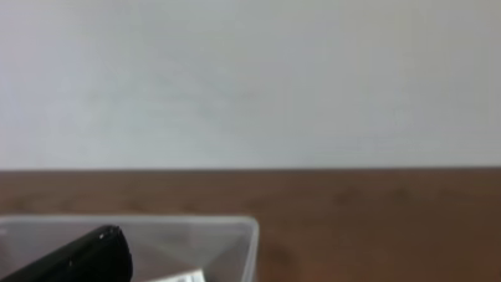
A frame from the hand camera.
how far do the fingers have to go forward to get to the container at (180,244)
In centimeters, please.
27.3 centimeters.
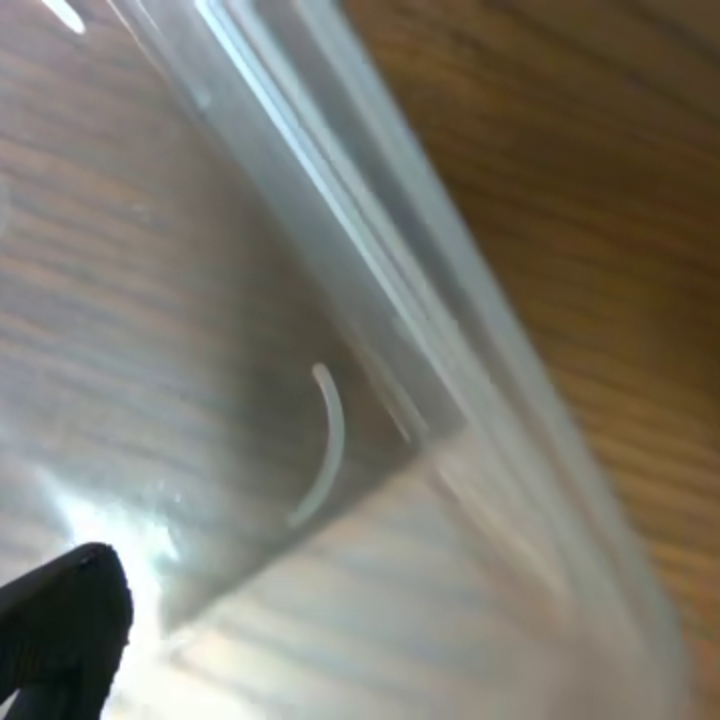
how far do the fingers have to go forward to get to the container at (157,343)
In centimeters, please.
6.5 centimeters.
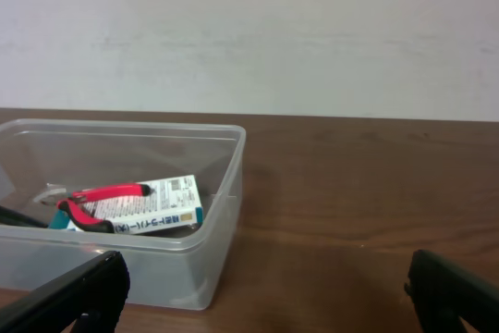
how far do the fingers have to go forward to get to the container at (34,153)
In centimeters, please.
29.2 centimeters.
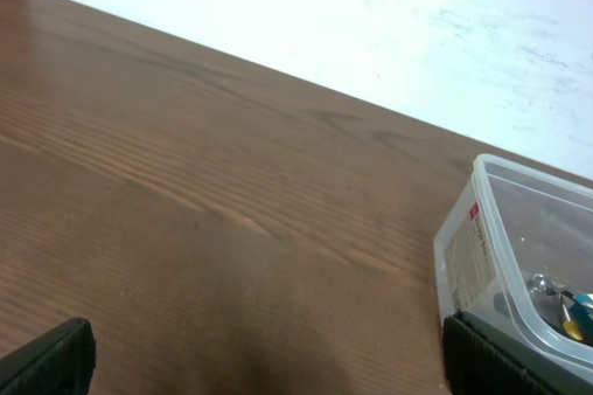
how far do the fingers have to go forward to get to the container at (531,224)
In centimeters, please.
23.8 centimeters.
